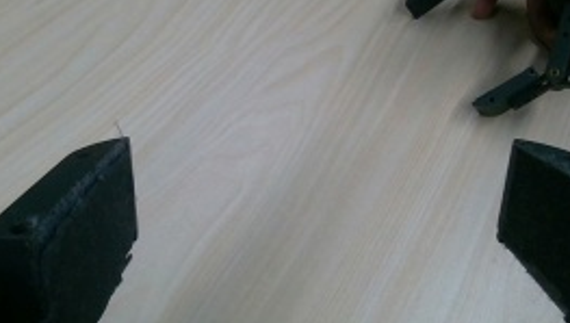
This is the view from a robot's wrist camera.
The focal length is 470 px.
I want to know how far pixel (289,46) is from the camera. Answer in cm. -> About 31.8 cm from the camera.
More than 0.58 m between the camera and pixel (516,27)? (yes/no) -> no
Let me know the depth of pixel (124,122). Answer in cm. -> 27.1 cm or so.
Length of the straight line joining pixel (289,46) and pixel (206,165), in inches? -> About 4.2 in apart.
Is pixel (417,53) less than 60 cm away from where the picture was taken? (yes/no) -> yes
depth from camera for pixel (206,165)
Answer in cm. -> About 26.5 cm from the camera.
